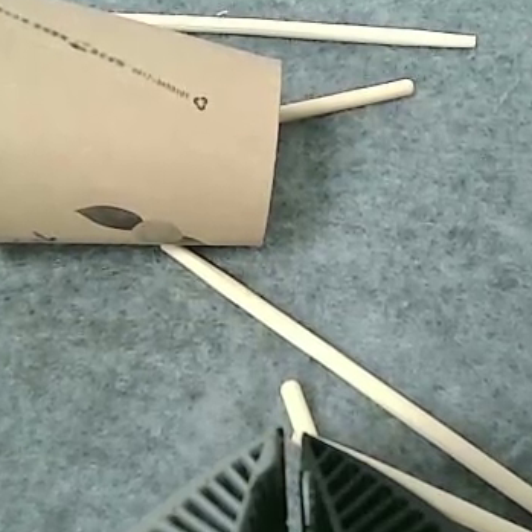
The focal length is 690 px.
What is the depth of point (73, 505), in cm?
15.6
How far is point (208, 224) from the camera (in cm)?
16.0
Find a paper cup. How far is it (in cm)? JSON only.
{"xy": [51, 121], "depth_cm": 13.4}
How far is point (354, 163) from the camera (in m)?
0.188
